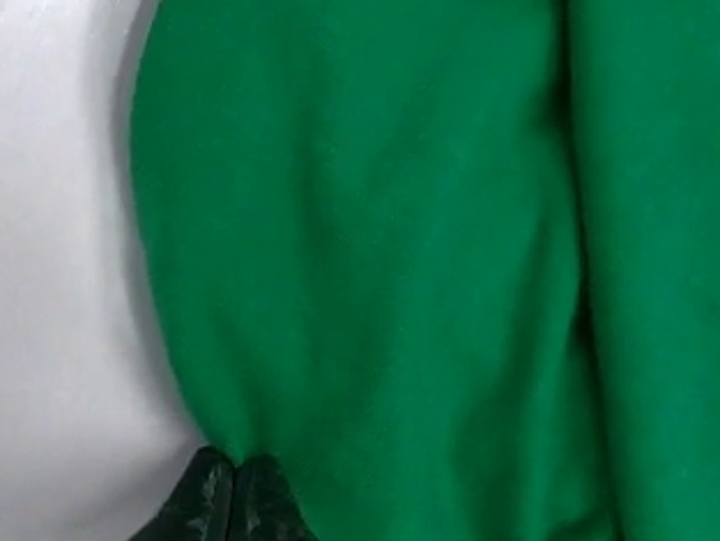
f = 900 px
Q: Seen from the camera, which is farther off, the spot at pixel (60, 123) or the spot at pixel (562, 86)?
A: The spot at pixel (562, 86).
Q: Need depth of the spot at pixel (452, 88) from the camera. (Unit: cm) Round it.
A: 15 cm.
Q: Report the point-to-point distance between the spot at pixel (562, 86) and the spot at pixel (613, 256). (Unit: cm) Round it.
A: 3 cm.
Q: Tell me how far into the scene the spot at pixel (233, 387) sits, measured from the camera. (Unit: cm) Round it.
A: 14 cm.
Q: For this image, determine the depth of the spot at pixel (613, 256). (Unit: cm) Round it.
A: 16 cm.
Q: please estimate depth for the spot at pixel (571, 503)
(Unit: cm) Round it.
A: 17 cm.
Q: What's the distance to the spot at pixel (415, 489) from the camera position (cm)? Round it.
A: 15 cm.
